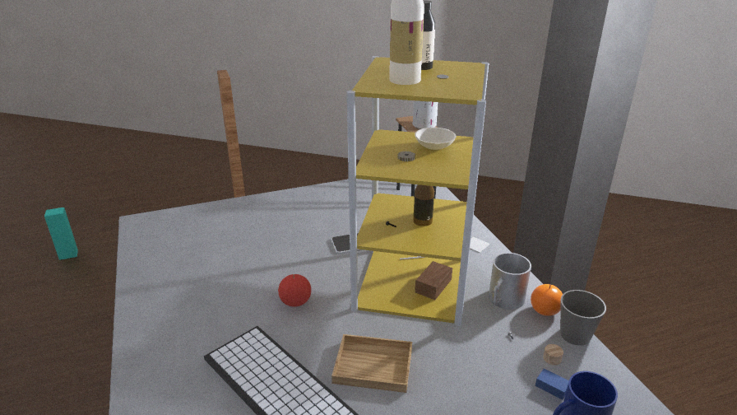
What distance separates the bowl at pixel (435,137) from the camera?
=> roughly 1.24 m
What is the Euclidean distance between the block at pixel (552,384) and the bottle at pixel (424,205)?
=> roughly 0.44 m
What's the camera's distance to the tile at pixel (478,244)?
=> roughly 1.50 m
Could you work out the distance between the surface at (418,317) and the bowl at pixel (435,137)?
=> roughly 0.40 m
